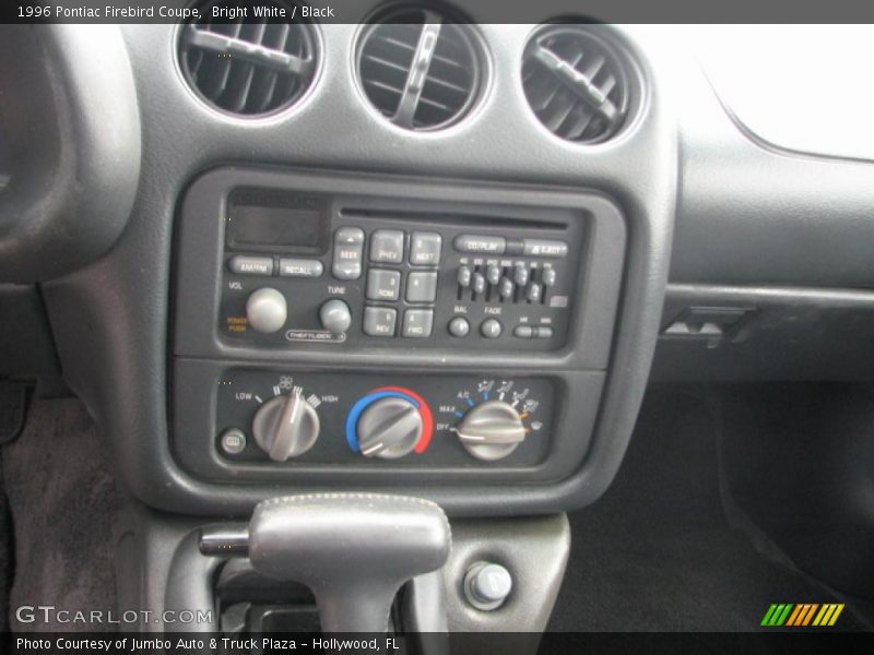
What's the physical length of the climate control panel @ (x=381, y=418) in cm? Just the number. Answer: 17.7
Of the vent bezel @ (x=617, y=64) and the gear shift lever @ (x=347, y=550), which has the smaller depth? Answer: gear shift lever
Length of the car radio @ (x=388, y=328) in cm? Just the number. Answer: 22.6
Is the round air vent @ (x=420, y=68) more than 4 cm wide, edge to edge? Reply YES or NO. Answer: YES
